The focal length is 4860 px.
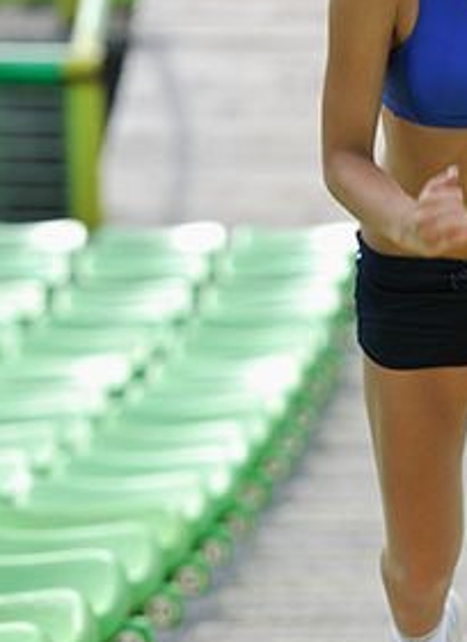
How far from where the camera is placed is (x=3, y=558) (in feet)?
32.5

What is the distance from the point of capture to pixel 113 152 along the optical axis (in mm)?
22947

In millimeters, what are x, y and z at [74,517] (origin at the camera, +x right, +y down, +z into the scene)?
(-372, 458, 11390)

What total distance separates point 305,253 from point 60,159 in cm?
372

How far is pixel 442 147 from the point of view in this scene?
7.34 metres

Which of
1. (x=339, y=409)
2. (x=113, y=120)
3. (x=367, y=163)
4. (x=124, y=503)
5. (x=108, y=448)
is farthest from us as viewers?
(x=113, y=120)

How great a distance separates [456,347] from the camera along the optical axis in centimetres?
749

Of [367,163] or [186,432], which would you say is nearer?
[367,163]

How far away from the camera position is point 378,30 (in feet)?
23.3

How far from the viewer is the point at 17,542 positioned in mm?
10571

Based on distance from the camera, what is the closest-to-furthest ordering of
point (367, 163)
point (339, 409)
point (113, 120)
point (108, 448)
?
point (367, 163) → point (108, 448) → point (339, 409) → point (113, 120)

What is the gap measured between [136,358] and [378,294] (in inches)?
334

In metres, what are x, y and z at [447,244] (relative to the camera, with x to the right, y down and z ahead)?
(0.28, -0.10, 6.46)

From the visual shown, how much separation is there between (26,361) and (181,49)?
28.7ft

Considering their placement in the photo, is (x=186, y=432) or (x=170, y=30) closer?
(x=186, y=432)

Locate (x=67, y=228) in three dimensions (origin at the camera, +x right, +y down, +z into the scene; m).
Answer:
(-0.67, -0.37, 19.56)

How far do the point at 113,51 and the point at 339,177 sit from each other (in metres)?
18.4

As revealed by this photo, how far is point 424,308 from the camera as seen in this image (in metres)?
7.48

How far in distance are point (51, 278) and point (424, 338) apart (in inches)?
431

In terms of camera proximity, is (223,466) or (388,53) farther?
(223,466)

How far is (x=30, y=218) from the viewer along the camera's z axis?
22.6m

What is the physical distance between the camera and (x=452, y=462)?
7.69m

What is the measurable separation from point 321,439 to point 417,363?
932cm
